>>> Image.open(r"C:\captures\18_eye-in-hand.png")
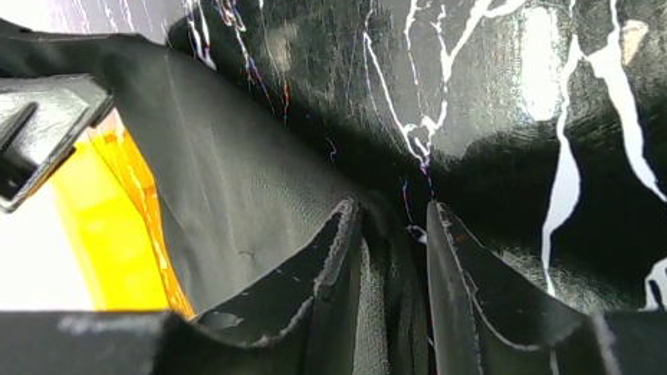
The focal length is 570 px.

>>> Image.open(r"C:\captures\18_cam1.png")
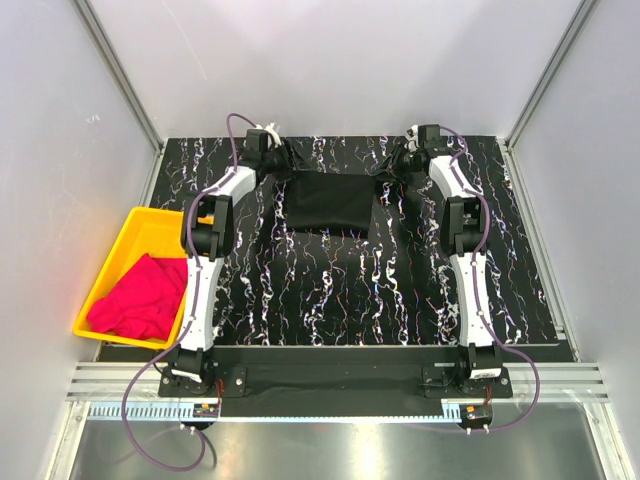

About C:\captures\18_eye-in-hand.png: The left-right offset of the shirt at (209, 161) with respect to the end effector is 3.2 inches to the left.
